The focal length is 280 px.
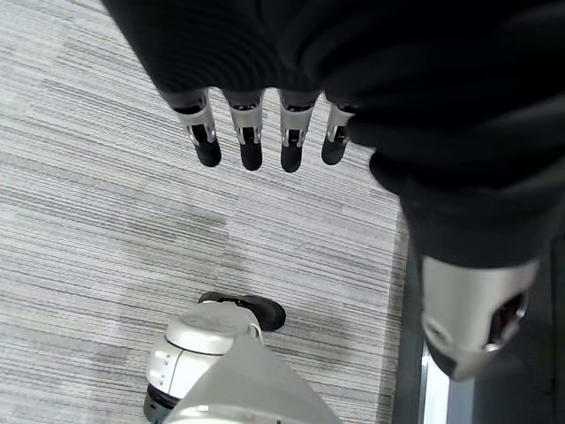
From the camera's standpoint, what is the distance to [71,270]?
1.673 feet

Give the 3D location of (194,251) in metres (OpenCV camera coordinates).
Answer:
(-0.195, 0.050, 0.573)

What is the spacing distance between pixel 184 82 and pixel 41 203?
0.624 meters

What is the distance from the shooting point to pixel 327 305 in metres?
0.626

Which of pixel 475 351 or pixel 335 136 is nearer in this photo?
pixel 475 351

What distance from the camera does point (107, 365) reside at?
0.495 m

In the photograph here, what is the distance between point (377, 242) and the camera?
2.272ft

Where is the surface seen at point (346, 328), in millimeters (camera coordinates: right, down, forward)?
(132, 231, 628)

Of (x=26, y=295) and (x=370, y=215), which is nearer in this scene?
(x=26, y=295)

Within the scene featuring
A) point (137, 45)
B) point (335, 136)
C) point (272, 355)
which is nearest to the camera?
point (137, 45)

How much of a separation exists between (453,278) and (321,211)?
0.601 metres

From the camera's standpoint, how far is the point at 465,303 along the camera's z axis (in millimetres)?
73

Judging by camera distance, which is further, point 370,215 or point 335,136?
point 370,215

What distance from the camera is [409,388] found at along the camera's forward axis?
0.560 metres

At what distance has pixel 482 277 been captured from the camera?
6.3 cm

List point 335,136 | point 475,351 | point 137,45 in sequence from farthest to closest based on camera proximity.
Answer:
point 335,136 → point 475,351 → point 137,45

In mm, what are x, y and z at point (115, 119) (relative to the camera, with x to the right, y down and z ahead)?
(-360, -223, 575)

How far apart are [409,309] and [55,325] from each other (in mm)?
705

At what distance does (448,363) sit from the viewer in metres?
0.110

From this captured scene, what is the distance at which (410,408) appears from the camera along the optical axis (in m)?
0.540

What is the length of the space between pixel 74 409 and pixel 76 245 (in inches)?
11.22

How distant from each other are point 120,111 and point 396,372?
2.738 feet

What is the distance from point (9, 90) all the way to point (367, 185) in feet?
2.597
